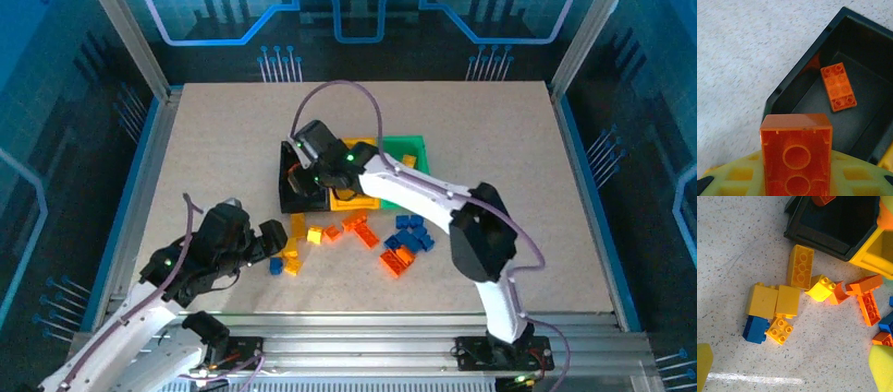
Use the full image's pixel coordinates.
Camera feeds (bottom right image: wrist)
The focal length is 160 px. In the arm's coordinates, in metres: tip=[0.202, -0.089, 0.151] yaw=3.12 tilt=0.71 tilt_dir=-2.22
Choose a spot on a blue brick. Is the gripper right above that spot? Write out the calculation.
Blue brick: at (755, 329)
Where the gripper would land: (749, 328)
Offset right in the picture: about 0.007 m
Offset up in the picture: about -0.002 m
Picture right, in the arm's axes = (cos(yaw), sin(yaw)) = (cos(3.12), sin(3.12)) = (-1.000, 0.022)
Picture up, in the arm's axes = (-sin(yaw), cos(yaw)) = (-0.022, -1.000)
Move = offset right * picture right + offset up * picture up = 0.007 * (-1.000, 0.022) + (-0.002) * (-0.022, -1.000) = (-0.007, 0.002) m
Goal = tip + move = (0.202, -0.089) + (-0.007, 0.002) = (0.195, -0.087) m
Distance to move = sqrt((-0.007)^2 + 0.002^2) = 0.007 m
Lined up (within 0.02 m)? 0.007 < 0.02, so yes
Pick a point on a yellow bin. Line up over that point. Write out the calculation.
Yellow bin: at (879, 263)
Where the gripper would land: (749, 328)
Offset right in the picture: about 0.224 m
Offset up in the picture: about 0.103 m
Picture right, in the arm's axes = (cos(yaw), sin(yaw)) = (cos(3.12), sin(3.12)) = (-1.000, 0.022)
Picture up, in the arm's axes = (-sin(yaw), cos(yaw)) = (-0.022, -1.000)
Move = offset right * picture right + offset up * picture up = 0.224 * (-1.000, 0.022) + 0.103 * (-0.022, -1.000) = (-0.226, -0.098) m
Goal = tip + move = (0.202, -0.089) + (-0.226, -0.098) = (-0.024, -0.187) m
Distance to move = sqrt((-0.226)^2 + (-0.098)^2) = 0.246 m
Already lined up (within 0.02 m)? 0.246 >= 0.02, so no
